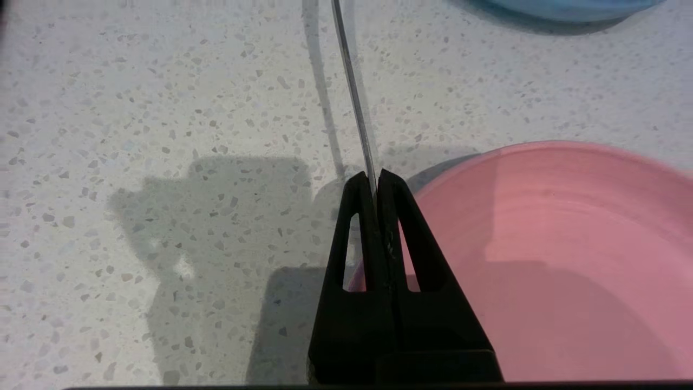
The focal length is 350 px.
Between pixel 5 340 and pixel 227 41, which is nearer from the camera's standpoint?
pixel 5 340

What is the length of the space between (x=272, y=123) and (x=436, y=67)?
8.7cm

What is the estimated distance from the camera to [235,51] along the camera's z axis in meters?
0.163

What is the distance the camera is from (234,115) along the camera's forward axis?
6.02 inches

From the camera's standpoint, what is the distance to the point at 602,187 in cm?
14.7

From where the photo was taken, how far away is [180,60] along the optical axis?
0.158 meters

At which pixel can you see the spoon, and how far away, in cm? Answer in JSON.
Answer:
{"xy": [352, 92], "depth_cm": 16.4}

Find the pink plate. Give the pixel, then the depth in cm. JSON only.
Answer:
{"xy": [569, 243], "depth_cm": 14.8}

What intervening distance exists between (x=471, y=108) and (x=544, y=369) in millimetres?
116

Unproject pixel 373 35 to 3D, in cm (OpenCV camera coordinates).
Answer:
(1.3, -8.2, 17.7)

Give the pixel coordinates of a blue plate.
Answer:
[569,7]

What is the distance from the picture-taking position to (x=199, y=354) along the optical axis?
122 millimetres

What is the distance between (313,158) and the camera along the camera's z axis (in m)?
0.151

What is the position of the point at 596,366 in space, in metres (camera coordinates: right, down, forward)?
(0.096, 0.065, 0.133)

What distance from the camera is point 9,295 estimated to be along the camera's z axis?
120mm

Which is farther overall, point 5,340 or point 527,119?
point 527,119

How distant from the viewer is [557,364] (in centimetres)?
13.2

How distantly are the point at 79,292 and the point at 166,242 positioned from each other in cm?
3.2

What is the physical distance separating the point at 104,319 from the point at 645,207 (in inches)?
8.49
